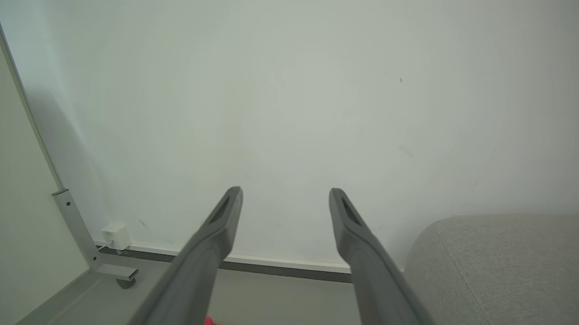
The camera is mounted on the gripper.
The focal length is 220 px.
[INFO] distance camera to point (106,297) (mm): 750
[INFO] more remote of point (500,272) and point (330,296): point (330,296)
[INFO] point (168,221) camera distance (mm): 813
